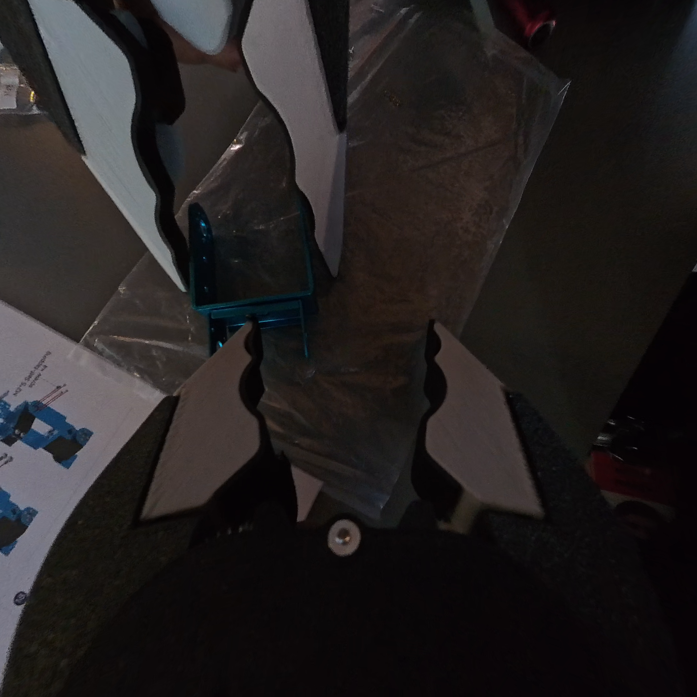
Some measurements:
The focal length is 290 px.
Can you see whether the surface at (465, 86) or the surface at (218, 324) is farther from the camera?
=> My answer is the surface at (465, 86).
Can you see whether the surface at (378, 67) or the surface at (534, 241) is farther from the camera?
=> My answer is the surface at (378, 67).
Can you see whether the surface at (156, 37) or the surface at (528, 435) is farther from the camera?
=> My answer is the surface at (156, 37).
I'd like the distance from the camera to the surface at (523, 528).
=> 57 mm, roughly.
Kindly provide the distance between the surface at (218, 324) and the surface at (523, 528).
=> My estimate is 135 mm.
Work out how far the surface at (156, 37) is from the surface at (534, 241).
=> Around 199 mm.
